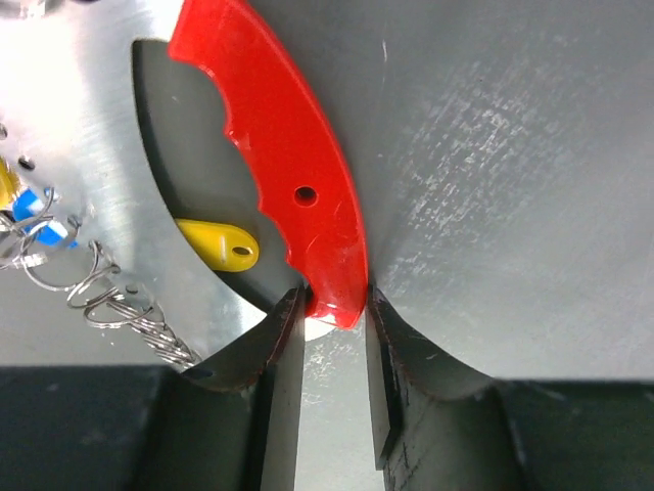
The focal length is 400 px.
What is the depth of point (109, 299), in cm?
15.0
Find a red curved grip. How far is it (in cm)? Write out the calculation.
Location: (278, 127)
Opposite edges: (252, 172), (331, 130)
Size in pixels = √((331 - 252)² + (172 - 130)²) = 89 px
Real size ≈ 2.5 cm
Depth = focal length · real size / size in pixels = 400 · 2.5 / 89 = 11.2 cm
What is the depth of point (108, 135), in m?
0.111
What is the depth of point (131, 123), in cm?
10.9
